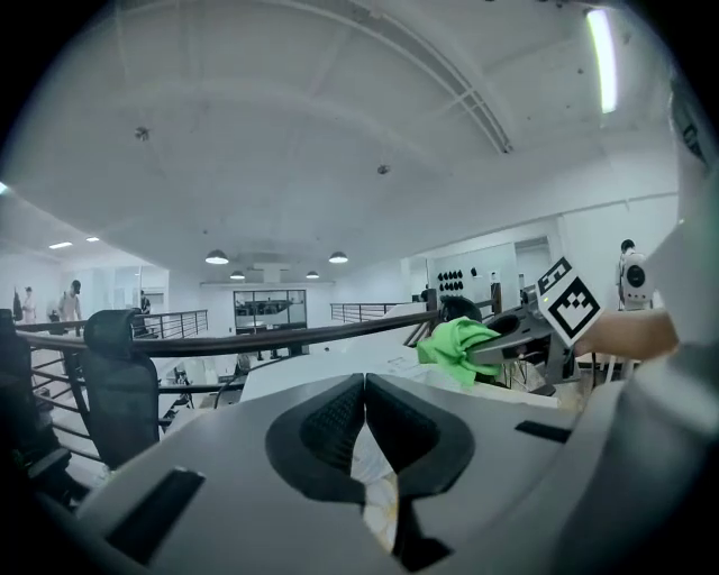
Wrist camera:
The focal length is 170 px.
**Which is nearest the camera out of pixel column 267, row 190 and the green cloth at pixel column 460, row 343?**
green cloth at pixel column 460, row 343

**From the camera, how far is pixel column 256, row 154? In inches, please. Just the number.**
80.1

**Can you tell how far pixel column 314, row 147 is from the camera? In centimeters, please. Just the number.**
221.0

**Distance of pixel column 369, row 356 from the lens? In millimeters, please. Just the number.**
501

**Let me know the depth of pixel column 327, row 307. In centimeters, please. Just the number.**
712.4

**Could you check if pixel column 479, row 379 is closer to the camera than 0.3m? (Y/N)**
N.

